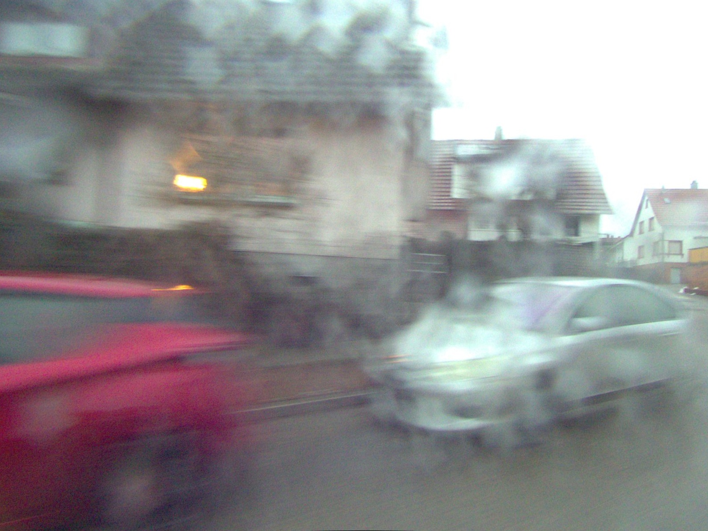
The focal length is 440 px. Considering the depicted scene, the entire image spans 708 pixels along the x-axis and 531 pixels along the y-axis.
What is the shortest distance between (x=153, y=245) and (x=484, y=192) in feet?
31.2

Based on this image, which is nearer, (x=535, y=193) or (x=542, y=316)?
(x=542, y=316)

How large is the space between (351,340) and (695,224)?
49967 millimetres

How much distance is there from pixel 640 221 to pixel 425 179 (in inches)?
1708

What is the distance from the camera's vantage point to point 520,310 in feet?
19.3

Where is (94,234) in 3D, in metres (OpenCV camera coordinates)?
(-3.10, -0.35, 5.29)

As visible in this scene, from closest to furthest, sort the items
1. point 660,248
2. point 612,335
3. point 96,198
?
point 612,335, point 96,198, point 660,248

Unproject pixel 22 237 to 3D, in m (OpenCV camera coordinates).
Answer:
(-3.66, -0.30, 4.93)

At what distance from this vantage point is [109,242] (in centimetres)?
537

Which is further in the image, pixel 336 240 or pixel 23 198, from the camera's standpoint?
pixel 23 198

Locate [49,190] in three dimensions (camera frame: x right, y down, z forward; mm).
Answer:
(-5682, -1356, 8327)

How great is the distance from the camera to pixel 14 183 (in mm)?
8313

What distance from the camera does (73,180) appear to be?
27.6ft

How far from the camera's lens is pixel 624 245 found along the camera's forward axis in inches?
2295

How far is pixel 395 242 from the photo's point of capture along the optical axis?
25.4 ft

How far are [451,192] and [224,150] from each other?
19.3m

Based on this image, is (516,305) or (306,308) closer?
(516,305)

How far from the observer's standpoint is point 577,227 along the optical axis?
868 inches

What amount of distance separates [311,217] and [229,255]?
221cm

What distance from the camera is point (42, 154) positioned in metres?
7.42

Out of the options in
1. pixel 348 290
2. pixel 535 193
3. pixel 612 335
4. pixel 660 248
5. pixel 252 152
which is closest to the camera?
pixel 612 335

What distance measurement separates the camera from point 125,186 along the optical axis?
8266mm

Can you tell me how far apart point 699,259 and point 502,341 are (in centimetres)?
3136
